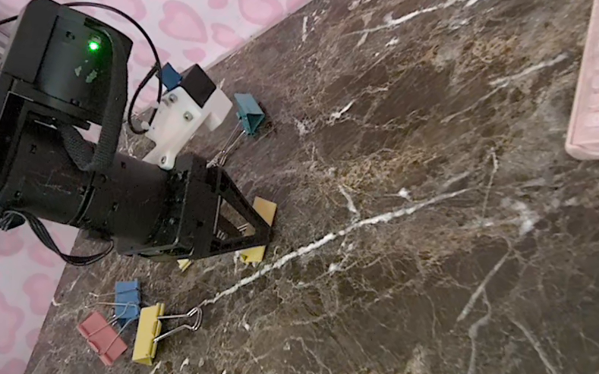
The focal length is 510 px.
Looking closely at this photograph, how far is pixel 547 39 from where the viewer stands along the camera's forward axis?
0.33 meters

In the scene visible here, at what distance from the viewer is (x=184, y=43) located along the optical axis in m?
0.74

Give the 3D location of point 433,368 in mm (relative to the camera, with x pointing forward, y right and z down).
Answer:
(285, 73, 93)

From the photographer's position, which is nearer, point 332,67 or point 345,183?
point 345,183

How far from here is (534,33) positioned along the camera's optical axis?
1.104 ft

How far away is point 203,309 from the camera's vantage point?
18.41 inches

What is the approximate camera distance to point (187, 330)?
470 mm

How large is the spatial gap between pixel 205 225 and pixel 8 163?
0.424ft

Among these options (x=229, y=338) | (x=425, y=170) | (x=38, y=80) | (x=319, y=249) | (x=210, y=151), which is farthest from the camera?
(x=210, y=151)

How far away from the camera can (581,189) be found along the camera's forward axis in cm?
27.1

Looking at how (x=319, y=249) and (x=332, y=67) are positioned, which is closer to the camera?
(x=319, y=249)

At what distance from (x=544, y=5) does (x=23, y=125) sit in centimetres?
33.6

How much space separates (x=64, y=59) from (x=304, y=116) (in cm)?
23.3

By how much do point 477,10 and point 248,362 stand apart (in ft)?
0.99

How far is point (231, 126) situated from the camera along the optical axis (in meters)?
0.59

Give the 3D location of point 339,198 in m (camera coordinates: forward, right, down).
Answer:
(0.400, 0.030, 0.008)

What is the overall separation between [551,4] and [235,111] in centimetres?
35.4

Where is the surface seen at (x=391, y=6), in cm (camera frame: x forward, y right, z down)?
(46.1, 8.1, -15.1)

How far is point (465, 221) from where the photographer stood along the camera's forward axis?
0.31 metres

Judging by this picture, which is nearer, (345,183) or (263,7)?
(345,183)

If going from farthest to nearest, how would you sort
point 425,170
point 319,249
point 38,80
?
1. point 319,249
2. point 425,170
3. point 38,80

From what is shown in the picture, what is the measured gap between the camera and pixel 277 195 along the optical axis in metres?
0.46

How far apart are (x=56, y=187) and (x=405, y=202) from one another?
0.23 m
